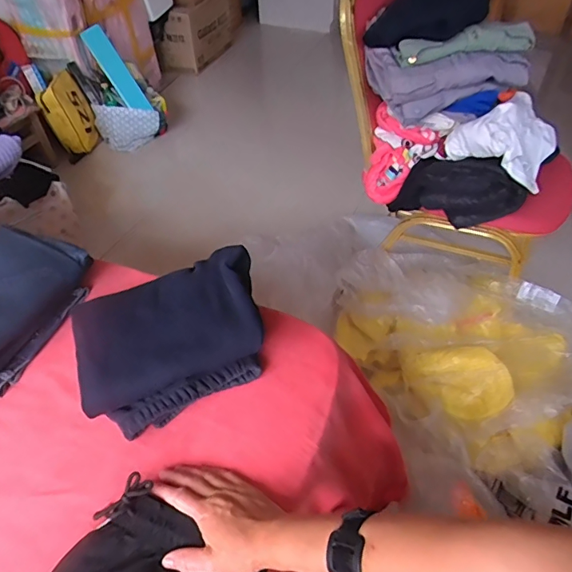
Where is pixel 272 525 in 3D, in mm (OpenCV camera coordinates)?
(-14, 237, 447)

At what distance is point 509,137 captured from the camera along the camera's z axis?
91.9cm

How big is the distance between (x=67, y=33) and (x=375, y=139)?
1762 millimetres

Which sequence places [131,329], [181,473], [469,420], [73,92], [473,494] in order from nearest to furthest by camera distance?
[181,473] → [131,329] → [473,494] → [469,420] → [73,92]

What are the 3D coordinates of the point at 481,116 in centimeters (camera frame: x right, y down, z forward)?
(40.9, -35.6, 94.6)

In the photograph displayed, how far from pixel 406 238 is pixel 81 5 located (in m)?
1.889

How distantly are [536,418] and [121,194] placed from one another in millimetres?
2104

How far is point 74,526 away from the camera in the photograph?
50.4cm

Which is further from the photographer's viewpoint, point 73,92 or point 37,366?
point 73,92

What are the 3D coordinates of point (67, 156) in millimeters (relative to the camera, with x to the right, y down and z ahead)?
(-1063, -628, 2196)

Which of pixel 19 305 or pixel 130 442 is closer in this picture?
pixel 130 442

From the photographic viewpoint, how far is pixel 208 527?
1.527 feet

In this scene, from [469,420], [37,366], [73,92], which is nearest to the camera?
[37,366]

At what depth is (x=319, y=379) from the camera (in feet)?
2.070

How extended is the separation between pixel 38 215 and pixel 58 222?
0.244ft

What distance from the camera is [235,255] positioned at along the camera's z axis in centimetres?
65.5

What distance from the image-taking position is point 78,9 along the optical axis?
6.743ft

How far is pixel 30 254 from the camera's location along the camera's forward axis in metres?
0.697

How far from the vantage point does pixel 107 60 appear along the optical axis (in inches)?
83.54

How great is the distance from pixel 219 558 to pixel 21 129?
79.27 inches

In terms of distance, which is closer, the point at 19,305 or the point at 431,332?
the point at 19,305

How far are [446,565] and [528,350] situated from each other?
3.270 feet

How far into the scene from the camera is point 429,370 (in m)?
1.142
